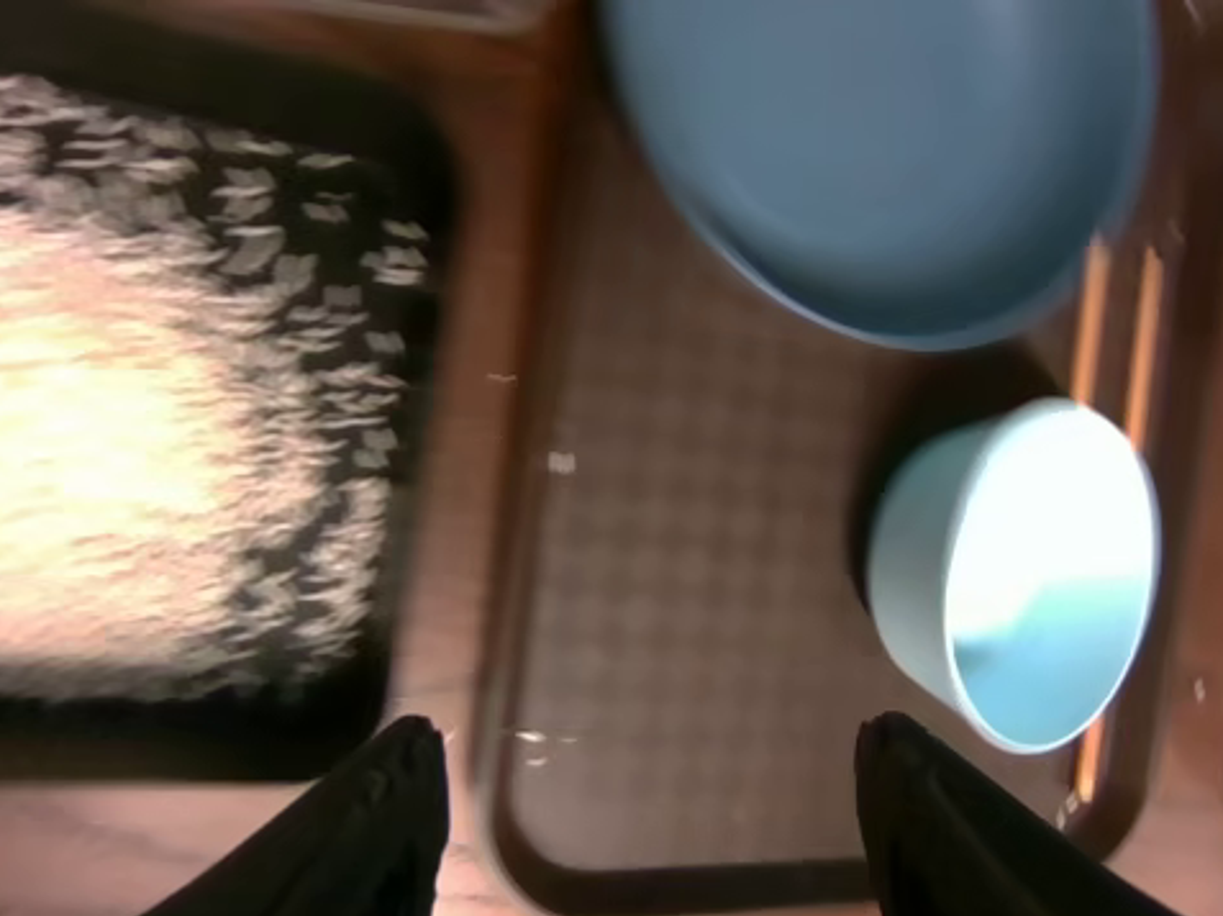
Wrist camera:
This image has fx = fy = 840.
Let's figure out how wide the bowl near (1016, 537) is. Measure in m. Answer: About 0.114 m, judging by the image.
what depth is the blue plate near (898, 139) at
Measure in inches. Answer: Close to 12.2 in.
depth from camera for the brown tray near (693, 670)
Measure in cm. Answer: Somewhere near 29.9 cm.
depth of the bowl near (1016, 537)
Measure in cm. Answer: Estimated at 33.2 cm.
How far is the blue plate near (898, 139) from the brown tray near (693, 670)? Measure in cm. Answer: Estimated: 21.0 cm.
